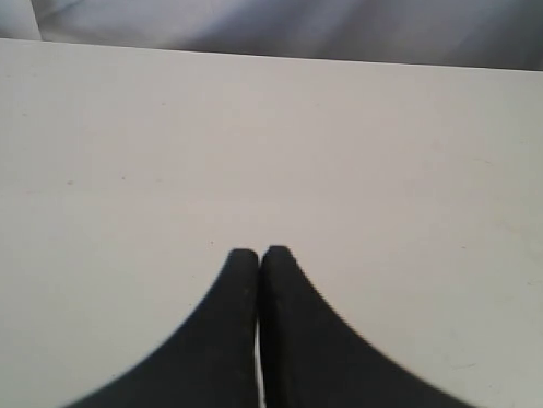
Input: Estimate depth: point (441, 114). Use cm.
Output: 57.6
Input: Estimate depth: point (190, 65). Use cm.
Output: 64.3
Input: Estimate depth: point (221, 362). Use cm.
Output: 7.2
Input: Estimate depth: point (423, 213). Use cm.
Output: 43.7
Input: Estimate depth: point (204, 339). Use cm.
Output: 7.9
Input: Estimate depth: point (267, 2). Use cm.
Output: 81.2
